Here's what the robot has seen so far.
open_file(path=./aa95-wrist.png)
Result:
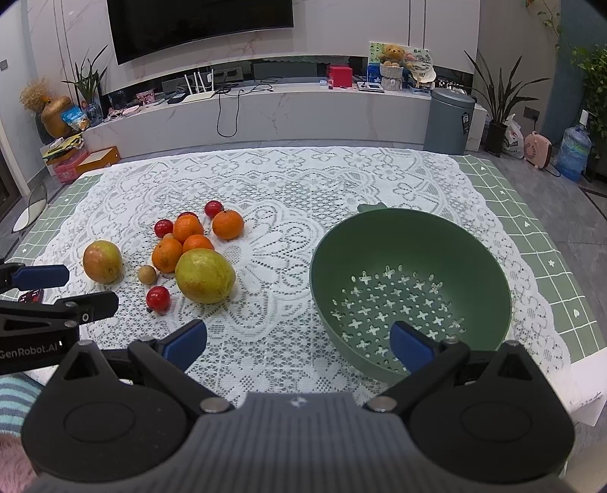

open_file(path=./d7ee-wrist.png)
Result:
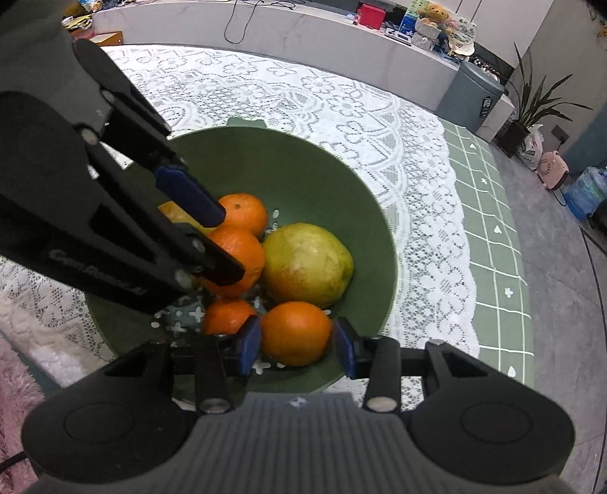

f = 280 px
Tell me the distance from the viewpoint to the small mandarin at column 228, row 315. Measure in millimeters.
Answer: 174 millimeters
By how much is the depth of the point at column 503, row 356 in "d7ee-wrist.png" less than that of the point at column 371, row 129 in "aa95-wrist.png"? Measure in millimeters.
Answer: 1281 millimeters
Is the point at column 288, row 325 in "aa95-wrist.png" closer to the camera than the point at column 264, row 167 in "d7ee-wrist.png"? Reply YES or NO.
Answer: NO
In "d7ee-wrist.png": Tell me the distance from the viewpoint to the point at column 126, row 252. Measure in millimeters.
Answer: 67 millimeters
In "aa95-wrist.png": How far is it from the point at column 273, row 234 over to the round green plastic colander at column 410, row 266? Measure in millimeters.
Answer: 195 millimeters
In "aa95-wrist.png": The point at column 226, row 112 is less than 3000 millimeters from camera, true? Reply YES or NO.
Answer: YES
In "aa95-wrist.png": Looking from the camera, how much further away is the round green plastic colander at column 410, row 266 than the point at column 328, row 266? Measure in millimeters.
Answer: 47 millimeters
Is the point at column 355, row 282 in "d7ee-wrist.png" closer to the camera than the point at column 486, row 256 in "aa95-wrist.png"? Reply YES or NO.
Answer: YES
